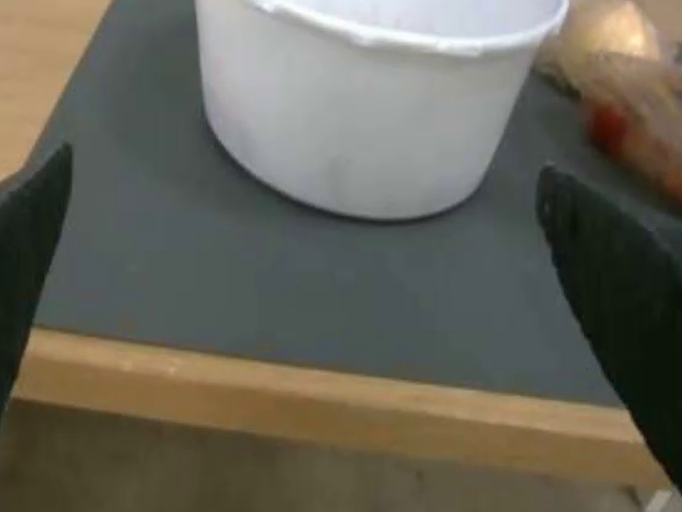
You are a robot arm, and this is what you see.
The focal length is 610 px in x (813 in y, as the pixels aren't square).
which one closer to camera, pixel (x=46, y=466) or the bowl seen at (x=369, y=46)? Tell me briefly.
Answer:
The closer one is the bowl seen at (x=369, y=46).
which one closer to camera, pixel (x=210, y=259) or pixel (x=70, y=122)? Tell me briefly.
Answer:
The closer one is pixel (x=210, y=259).
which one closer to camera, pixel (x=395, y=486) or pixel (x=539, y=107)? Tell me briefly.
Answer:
The closer one is pixel (x=539, y=107).
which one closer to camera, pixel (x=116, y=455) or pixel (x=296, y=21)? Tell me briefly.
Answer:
The closer one is pixel (x=296, y=21).
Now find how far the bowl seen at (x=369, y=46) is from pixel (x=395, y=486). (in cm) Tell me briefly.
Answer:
About 100 cm, straight-line.
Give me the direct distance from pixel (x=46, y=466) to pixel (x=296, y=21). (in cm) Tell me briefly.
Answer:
104 cm
